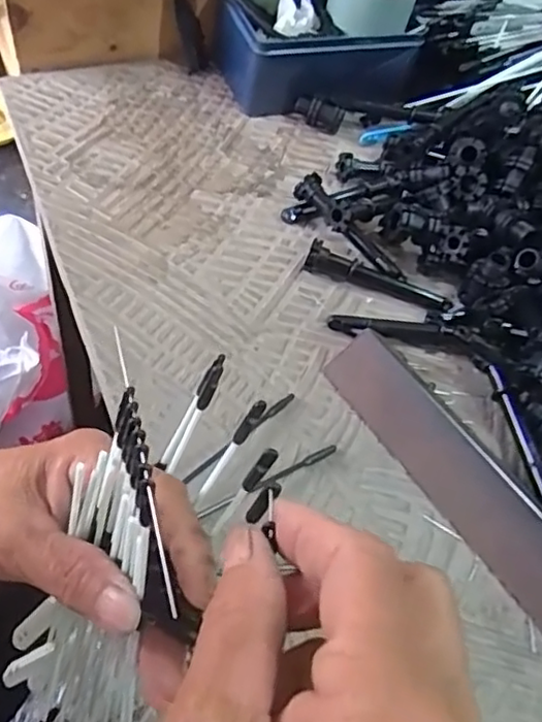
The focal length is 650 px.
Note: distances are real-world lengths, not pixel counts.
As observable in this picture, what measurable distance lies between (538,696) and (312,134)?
0.393 m

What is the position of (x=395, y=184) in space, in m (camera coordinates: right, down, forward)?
(0.086, -0.129, 0.465)

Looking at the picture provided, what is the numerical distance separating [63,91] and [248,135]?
14.9 centimetres

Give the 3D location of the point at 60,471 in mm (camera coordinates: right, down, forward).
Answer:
(-80, 40, 240)

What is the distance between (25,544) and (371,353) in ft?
0.679

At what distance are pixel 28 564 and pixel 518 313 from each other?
291mm

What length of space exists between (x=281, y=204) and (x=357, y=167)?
74 millimetres

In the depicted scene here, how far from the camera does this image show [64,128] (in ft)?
1.516

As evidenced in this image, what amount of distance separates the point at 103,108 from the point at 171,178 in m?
0.095

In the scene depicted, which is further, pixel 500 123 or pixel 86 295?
pixel 500 123

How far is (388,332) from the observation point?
1.288 ft

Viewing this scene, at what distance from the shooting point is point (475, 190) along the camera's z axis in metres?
0.448

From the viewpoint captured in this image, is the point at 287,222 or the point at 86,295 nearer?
the point at 86,295

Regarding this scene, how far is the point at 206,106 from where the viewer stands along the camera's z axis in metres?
0.505

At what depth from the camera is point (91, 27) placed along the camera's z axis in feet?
1.609

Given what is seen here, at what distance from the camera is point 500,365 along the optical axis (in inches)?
14.69

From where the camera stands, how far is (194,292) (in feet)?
1.285

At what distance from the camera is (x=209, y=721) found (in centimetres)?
13.2

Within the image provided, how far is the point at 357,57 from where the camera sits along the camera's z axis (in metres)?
0.511

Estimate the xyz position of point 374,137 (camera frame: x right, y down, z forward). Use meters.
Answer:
(0.079, -0.180, 0.512)
